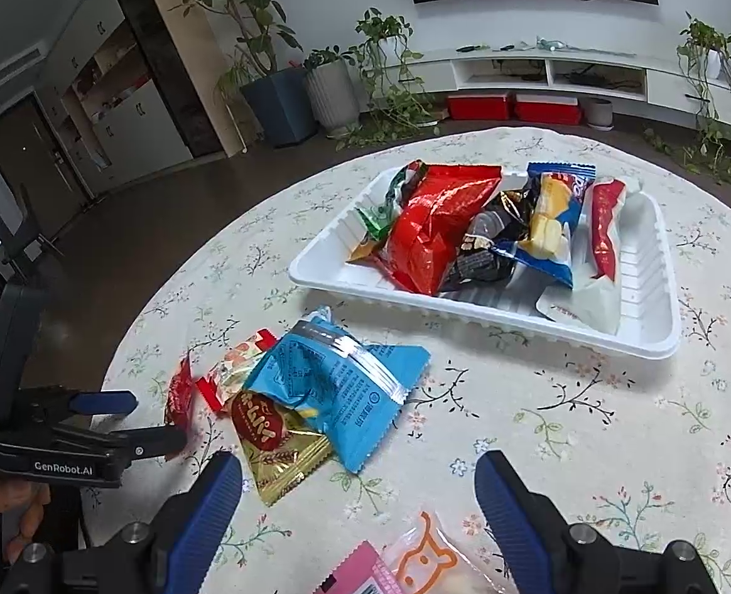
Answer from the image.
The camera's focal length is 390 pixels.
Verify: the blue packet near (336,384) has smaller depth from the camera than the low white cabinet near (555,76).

Yes.

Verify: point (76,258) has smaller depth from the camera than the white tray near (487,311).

No.

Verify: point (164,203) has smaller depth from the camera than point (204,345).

No.

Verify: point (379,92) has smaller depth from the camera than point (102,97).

Yes.

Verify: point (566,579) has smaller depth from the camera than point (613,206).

Yes.

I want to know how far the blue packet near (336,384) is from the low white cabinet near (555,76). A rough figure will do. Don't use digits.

Two hundred eleven centimetres.

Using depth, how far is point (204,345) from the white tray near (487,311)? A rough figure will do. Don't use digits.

Twenty-two centimetres.

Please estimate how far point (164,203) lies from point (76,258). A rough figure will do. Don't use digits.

One hundred seven centimetres.

